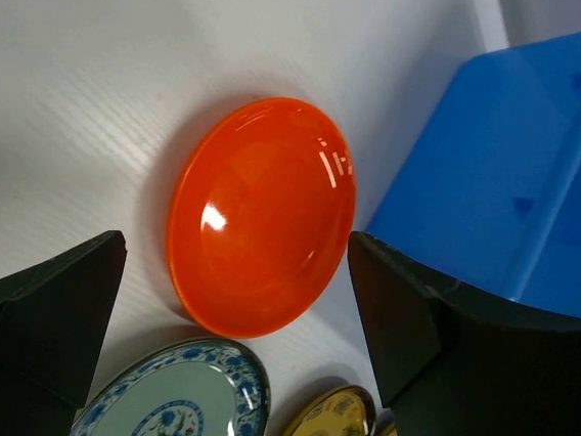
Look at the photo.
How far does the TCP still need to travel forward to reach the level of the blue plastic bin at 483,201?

About 8.5 centimeters

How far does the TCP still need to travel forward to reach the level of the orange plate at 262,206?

About 7.4 centimeters

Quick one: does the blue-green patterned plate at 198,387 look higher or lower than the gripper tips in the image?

Lower

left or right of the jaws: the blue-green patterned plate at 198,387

Left

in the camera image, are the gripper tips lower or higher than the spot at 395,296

Higher

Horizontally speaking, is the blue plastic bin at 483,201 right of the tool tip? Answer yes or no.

Yes

